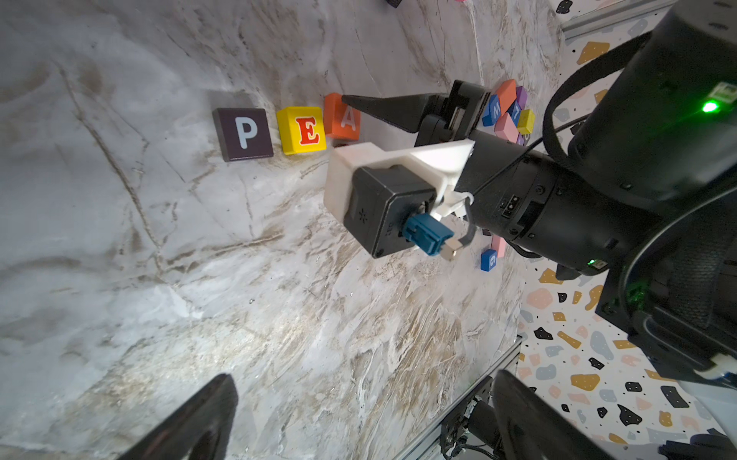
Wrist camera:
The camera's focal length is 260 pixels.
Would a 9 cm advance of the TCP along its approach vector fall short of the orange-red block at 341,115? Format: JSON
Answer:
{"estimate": true}
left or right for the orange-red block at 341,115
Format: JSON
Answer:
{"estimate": "left"}
